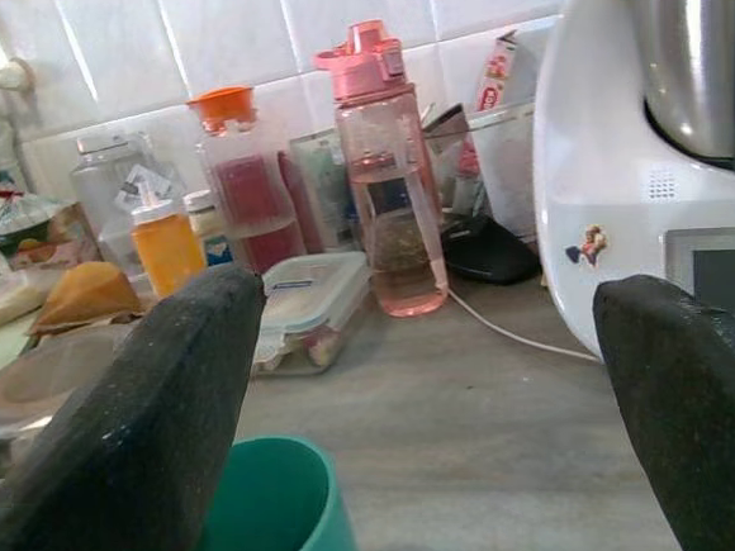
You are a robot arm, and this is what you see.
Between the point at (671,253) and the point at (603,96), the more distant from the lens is the point at (603,96).
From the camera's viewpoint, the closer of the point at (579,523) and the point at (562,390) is the point at (579,523).
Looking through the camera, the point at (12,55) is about 82.0 cm away.
